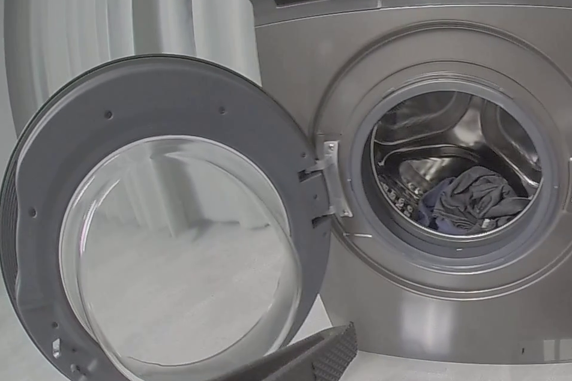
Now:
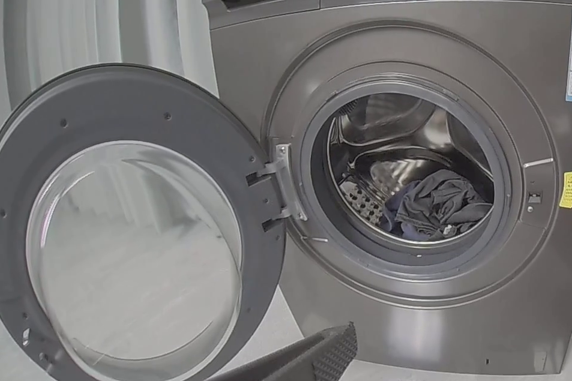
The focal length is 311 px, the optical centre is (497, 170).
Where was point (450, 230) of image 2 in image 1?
[488, 224]
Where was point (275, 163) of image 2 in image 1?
[323, 160]
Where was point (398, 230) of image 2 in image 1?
[434, 226]
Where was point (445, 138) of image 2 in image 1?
[475, 136]
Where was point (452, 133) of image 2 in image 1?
[484, 131]
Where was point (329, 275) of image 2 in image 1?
[371, 270]
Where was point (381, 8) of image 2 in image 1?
[442, 10]
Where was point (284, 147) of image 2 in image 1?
[333, 144]
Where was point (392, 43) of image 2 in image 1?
[451, 44]
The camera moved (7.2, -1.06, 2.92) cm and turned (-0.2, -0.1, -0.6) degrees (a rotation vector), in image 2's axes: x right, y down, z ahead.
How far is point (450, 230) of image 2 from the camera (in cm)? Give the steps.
Match in image 1: (488, 224)
Lens distortion: small
Corrected for the turn = (488, 224) rotated by (0.2, 0.1, 0.6) degrees = (488, 223)
Parallax in x = 488 - 450 = 38 px
Pixels from centre = 488 - 497 = -9 px
Depth = (focal length * move right - pixels from centre * move ahead) / parallax = (311 * 7.2 - (-9) * 2.92) / 38 = (2239.2 - (-26.28)) / 38 = 2265.48 / 38 = 59.6 cm
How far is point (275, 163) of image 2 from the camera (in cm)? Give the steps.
Match in image 1: (323, 160)
Lens distortion: too large to triangulate
Estimated depth ~ 41.6 cm
